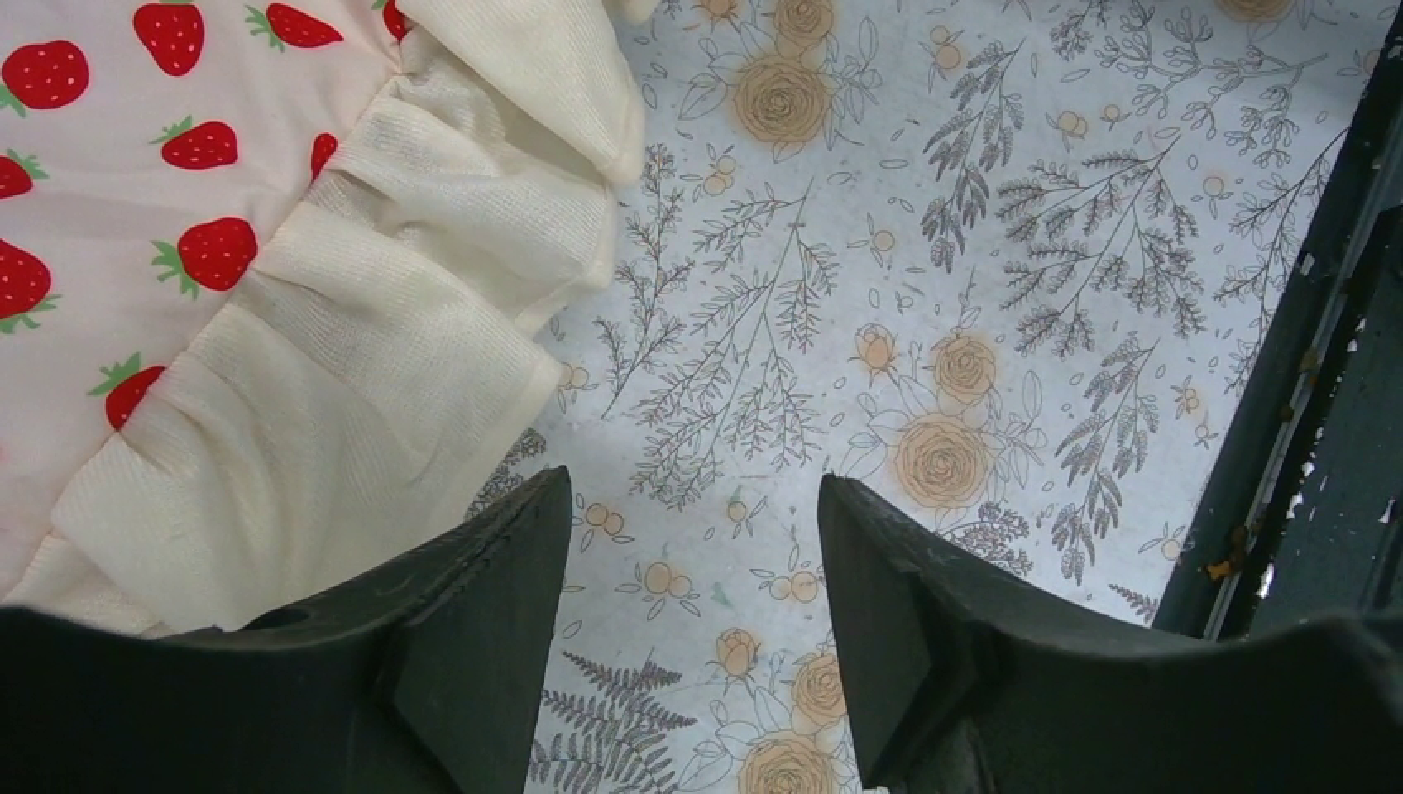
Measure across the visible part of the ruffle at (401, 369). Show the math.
Real span ≈ 7.2 cm
Opposite edges: (252, 266), (509, 443)
Apparent span = √((509 - 252)² + (443 - 266)²) = 312 px
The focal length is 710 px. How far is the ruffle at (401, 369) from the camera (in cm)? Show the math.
Depth = focal length · real span / apparent span = 710 · 7.2 / 312 = 16.4 cm
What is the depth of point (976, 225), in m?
0.308
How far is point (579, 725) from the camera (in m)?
0.293
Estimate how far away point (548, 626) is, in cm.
13.1
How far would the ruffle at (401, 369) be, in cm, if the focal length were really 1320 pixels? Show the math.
Depth = focal length · real span / apparent span = 1320 · 7.2 / 312 = 30.5 cm
